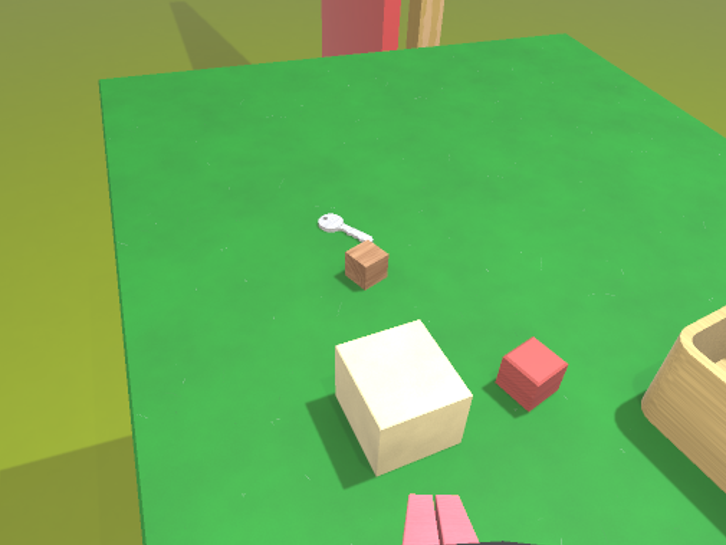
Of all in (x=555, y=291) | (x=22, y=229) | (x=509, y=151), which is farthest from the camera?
(x=22, y=229)

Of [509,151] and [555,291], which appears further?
[509,151]

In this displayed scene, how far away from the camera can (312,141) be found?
581 mm

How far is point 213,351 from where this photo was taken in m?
0.382

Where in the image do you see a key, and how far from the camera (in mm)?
[338,225], 478 mm

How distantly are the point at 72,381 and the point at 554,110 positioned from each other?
131.3 cm

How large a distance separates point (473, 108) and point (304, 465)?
0.455m

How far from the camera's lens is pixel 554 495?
313 millimetres

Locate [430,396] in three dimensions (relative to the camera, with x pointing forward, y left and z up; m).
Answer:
(0.304, -0.035, -0.064)

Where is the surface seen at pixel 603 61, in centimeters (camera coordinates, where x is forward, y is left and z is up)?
(75.8, -30.7, 27.0)

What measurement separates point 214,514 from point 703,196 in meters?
0.489

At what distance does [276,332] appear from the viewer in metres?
0.395

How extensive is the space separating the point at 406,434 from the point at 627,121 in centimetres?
49.2

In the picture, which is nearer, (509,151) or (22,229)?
(509,151)

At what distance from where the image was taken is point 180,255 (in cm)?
45.0

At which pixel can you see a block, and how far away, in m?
[531, 373], 0.340 m

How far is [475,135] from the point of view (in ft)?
1.973

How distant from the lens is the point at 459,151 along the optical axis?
0.577m

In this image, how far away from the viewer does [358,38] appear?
1741mm
